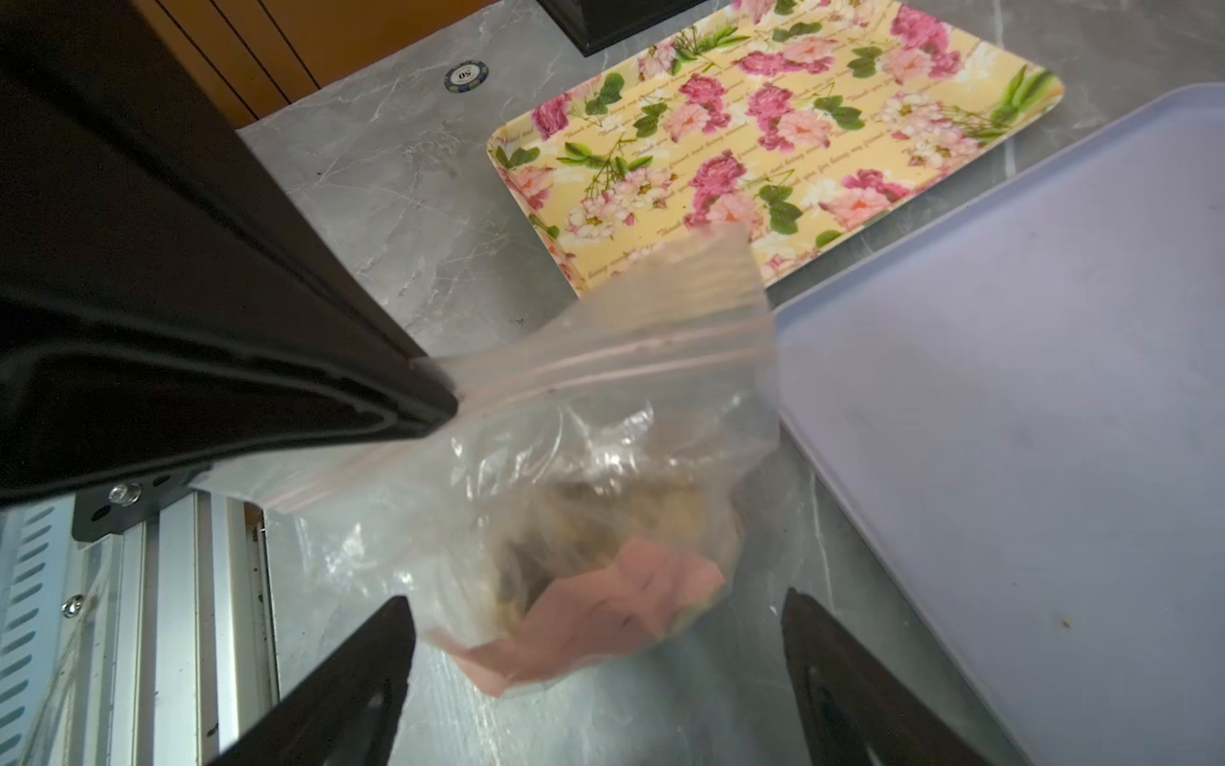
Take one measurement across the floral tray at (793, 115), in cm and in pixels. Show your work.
Real size ≈ 29.3 cm
Opposite edges: (549, 251), (962, 31)
Size in pixels = √((962 - 549)² + (251 - 31)²) = 468 px
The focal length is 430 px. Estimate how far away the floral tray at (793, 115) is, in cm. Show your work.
Depth = focal length · real size / size in pixels = 430 · 29.3 / 468 = 26.9 cm
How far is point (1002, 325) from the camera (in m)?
0.199
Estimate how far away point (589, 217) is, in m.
0.273
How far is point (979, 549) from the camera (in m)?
0.163
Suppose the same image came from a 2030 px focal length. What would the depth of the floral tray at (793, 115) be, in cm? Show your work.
Depth = focal length · real size / size in pixels = 2030 · 29.3 / 468 = 127.1 cm
